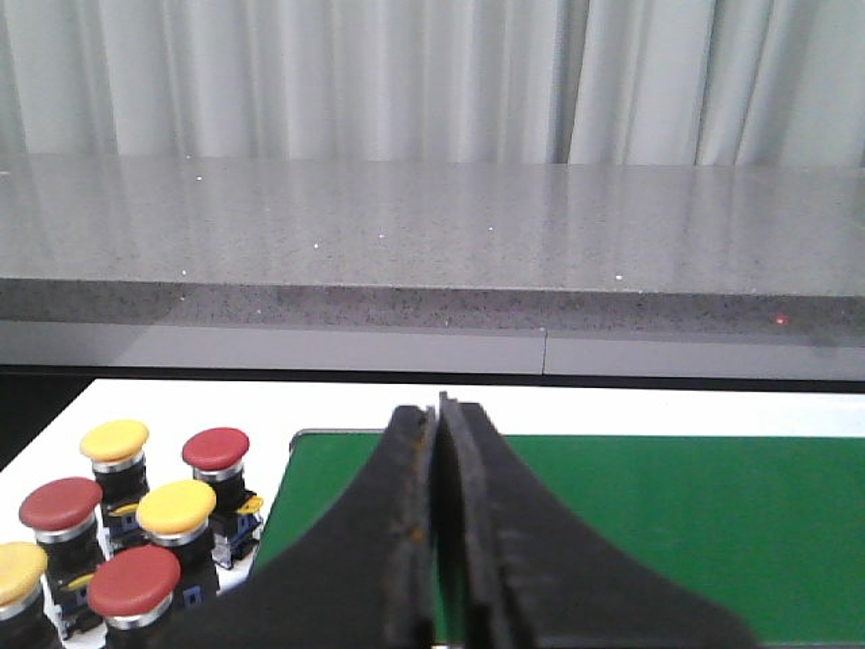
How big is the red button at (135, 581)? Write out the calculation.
True span: about 3.8 cm
Endpoints: (91, 581), (177, 581)
Span in pixels = 177 - 91 = 86 px
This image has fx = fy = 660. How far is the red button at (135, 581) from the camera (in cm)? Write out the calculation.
Depth = focal length * true span / span in pixels = 660 * 3.8 / 86 = 29.2 cm
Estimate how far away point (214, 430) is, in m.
0.41
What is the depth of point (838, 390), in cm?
60.4
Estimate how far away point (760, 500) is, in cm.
35.5
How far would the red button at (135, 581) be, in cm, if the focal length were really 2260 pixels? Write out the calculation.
Depth = focal length * true span / span in pixels = 2260 * 3.8 / 86 = 99.9 cm
